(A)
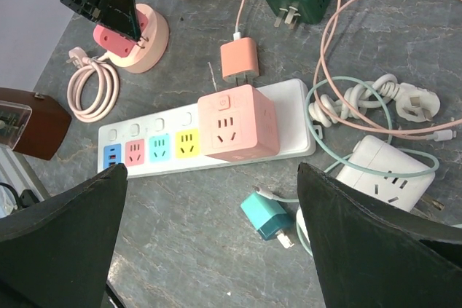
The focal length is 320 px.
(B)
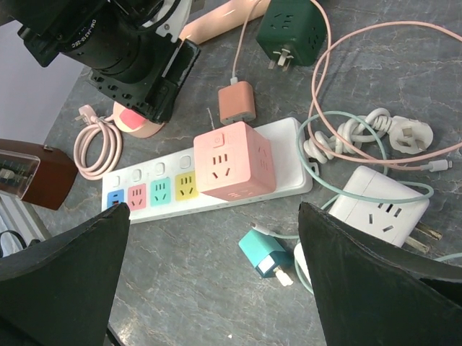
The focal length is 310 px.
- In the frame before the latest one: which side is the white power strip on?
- left
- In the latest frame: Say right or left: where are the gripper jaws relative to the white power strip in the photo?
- right
